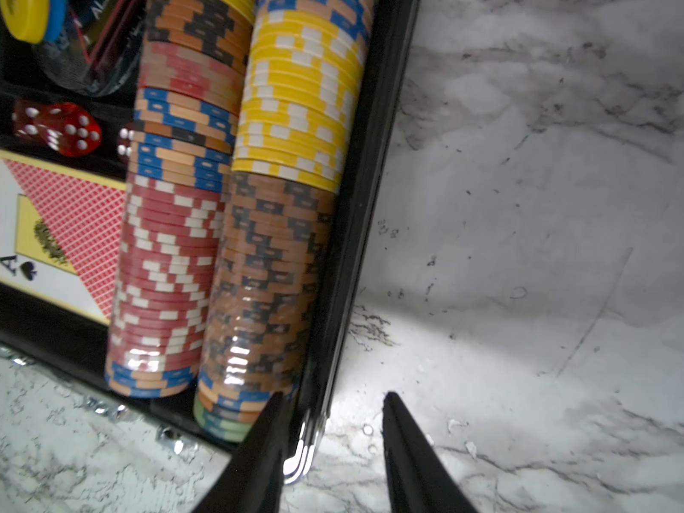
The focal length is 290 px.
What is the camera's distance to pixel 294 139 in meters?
0.086

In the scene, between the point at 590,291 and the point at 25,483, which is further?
the point at 25,483

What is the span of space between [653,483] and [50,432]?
1.029 feet

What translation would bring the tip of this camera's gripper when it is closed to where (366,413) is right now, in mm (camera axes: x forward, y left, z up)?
(40, -12, -19)

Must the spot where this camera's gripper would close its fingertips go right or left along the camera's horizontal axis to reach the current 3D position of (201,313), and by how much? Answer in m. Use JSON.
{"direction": "left", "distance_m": 0.052}

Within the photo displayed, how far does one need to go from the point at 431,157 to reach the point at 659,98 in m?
0.080

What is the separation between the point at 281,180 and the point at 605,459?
0.521 ft

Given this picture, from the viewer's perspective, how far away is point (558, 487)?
120mm

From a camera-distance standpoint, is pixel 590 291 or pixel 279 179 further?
pixel 590 291

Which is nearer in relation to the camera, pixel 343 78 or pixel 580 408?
pixel 343 78

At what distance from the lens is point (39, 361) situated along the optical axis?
12.1 cm

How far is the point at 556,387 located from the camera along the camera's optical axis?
0.387 feet

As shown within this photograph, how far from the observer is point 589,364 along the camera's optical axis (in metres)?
0.115

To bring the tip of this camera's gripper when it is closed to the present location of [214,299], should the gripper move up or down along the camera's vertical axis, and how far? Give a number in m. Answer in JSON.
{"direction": "up", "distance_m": 0.036}

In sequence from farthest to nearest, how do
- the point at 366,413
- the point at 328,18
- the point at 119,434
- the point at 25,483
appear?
the point at 25,483 > the point at 119,434 > the point at 366,413 > the point at 328,18

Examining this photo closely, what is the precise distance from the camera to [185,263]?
10.0cm

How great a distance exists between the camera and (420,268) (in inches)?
4.97

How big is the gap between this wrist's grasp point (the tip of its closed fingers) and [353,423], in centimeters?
4.9

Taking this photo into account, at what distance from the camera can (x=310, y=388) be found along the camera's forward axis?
0.342ft

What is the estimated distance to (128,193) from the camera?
0.098m

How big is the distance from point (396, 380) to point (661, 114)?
13.8cm

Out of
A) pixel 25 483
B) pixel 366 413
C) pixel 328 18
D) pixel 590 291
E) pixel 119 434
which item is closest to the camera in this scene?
pixel 328 18

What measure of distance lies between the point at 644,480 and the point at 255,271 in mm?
164

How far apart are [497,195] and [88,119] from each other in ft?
0.619

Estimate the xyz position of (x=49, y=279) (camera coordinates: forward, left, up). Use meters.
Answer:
(0.132, 0.136, -0.010)

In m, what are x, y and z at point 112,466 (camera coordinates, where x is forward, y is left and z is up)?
(0.171, 0.137, -0.117)

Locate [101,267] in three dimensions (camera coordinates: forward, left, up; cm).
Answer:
(12.4, 10.5, -0.4)
